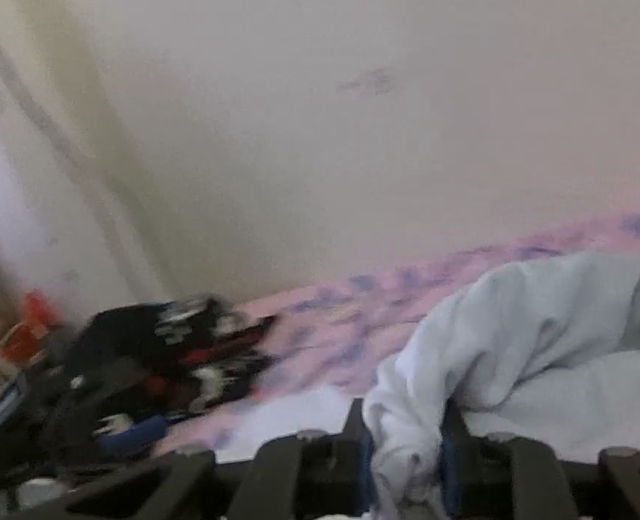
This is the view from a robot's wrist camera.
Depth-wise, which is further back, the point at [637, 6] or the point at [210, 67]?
point at [210, 67]
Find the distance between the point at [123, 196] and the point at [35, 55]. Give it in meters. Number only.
0.315
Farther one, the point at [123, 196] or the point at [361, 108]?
point at [123, 196]
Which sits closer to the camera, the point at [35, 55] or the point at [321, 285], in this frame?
point at [321, 285]
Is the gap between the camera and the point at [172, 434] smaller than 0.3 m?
No
